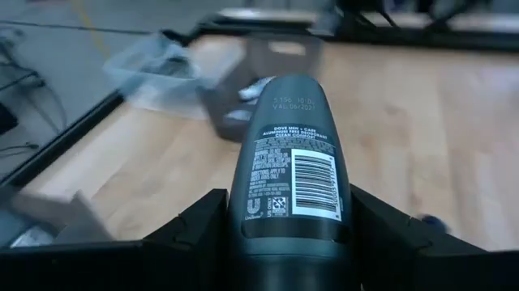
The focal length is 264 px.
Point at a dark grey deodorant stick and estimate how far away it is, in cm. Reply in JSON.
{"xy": [292, 154], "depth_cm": 9.1}
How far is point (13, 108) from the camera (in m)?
2.182
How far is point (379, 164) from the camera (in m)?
0.345
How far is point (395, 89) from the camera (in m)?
0.453
